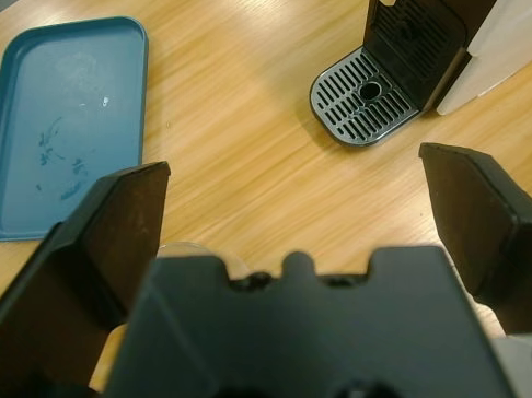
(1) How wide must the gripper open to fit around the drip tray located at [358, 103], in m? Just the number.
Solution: 0.074
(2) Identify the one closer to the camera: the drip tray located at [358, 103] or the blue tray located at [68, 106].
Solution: drip tray
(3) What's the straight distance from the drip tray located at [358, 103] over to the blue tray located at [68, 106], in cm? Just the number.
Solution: 30.5
